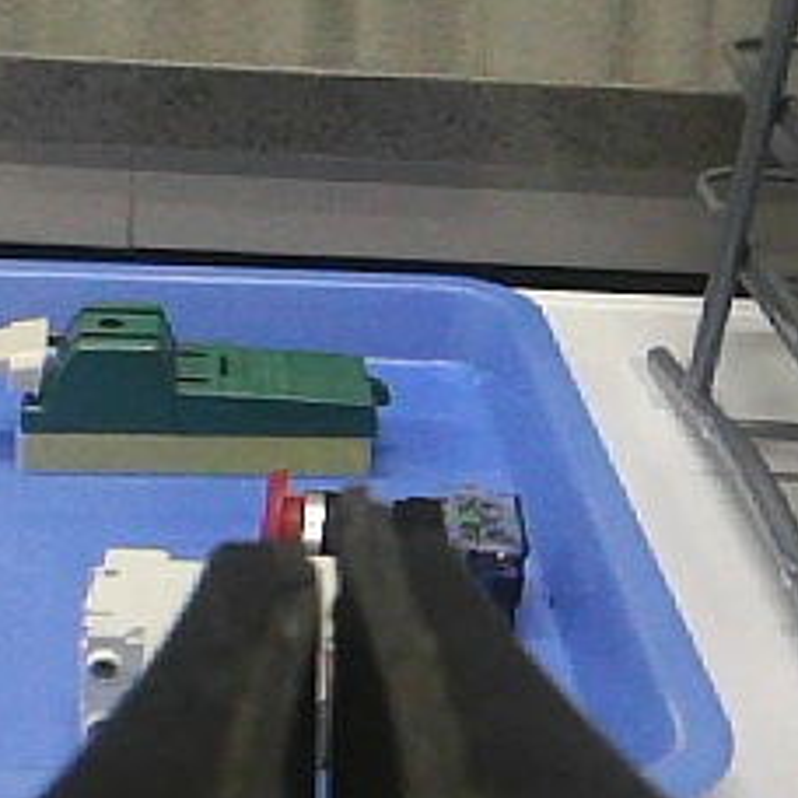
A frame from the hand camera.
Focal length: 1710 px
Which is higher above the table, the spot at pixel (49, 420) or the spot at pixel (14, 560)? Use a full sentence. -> The one that's higher is the spot at pixel (49, 420).
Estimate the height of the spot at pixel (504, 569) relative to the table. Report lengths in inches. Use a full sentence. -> The spot at pixel (504, 569) is 1.0 inches above the table.
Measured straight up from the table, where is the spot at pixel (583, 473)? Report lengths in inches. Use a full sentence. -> The spot at pixel (583, 473) is 1.1 inches above the table.
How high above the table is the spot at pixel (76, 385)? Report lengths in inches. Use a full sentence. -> Relative to the table, the height of the spot at pixel (76, 385) is 1.4 inches.
